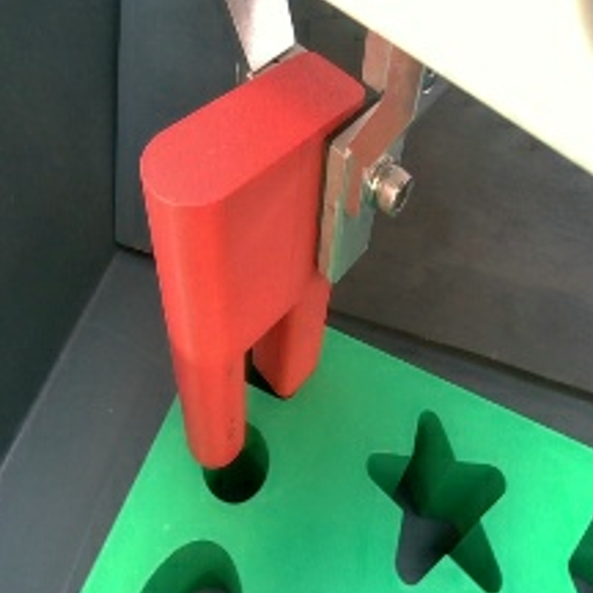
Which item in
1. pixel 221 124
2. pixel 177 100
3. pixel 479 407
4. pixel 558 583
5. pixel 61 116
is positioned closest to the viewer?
pixel 221 124

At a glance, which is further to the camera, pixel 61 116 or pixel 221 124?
pixel 61 116

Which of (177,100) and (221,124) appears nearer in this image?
(221,124)

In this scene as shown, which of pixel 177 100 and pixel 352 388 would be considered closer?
pixel 352 388

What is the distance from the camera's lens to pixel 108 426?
22.3 cm

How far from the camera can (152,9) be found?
265mm

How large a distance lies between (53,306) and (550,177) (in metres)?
0.28

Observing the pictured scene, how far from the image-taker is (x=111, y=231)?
27.8 centimetres

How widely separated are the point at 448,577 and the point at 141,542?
0.363 ft

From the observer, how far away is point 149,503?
15.7 centimetres

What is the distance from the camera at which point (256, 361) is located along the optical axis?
0.18 metres

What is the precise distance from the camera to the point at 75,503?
20.2 cm

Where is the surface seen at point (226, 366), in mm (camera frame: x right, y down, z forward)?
(-22, 16, 132)

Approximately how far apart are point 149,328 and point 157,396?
3.7cm

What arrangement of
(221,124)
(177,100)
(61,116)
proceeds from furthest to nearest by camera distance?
(177,100), (61,116), (221,124)

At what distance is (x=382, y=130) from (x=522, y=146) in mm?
165

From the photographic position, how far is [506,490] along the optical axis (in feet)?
0.57

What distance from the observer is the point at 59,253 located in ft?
0.78

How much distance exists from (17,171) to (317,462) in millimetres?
183

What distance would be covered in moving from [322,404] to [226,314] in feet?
0.26

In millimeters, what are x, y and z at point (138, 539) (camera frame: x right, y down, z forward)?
(-57, 66, 150)

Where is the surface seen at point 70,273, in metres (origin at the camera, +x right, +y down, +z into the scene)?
(-0.133, -0.010, 0.247)

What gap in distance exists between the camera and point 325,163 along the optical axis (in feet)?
0.41
